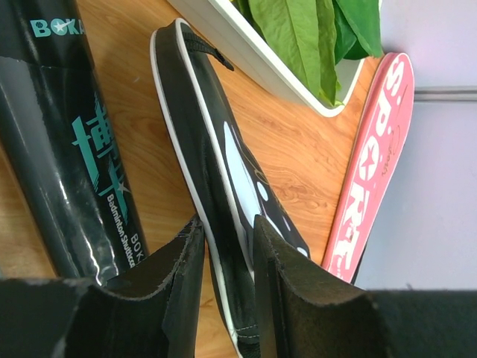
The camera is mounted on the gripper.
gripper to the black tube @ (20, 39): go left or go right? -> Going by the photo, left.
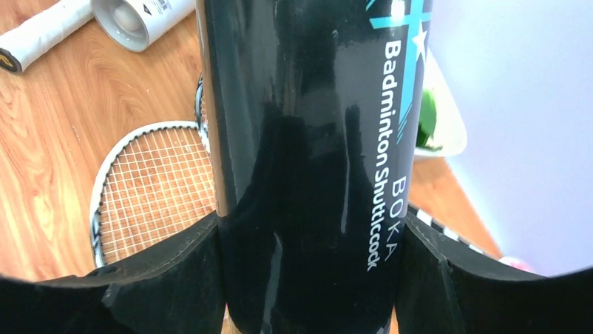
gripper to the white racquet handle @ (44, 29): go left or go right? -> Going by the photo, left.
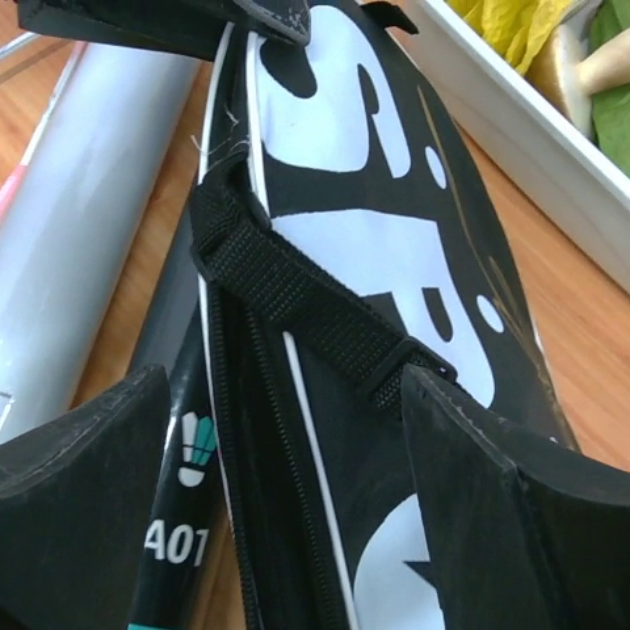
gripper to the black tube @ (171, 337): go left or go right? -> Going by the photo, left.
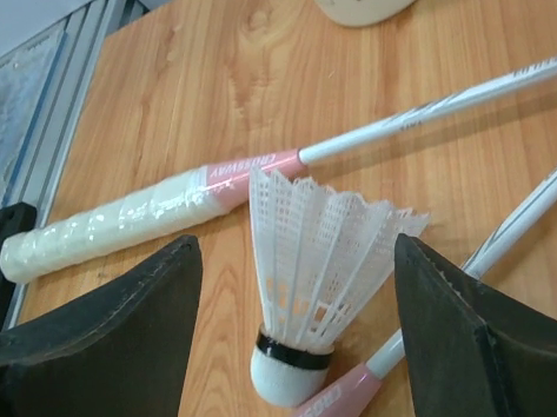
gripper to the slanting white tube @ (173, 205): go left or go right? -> Going by the photo, left.
